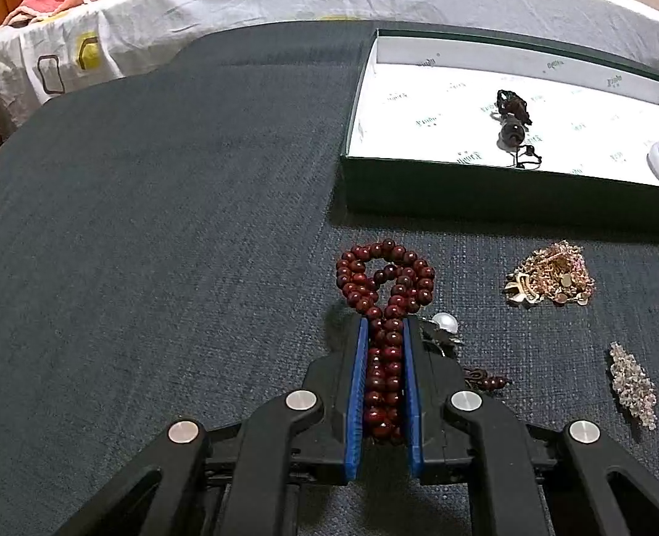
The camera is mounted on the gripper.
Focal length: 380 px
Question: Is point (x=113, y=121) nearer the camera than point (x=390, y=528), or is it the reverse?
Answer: point (x=390, y=528)

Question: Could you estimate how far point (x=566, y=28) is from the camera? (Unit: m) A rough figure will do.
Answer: 0.39 m

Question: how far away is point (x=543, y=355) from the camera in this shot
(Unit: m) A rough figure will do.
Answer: 0.14 m

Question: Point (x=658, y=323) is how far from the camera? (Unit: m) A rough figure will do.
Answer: 0.13 m

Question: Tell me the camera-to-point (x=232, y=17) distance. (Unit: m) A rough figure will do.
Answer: 0.51 m

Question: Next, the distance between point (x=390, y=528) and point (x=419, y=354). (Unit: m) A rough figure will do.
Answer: 0.07 m

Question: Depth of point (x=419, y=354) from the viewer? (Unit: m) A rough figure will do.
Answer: 0.09 m

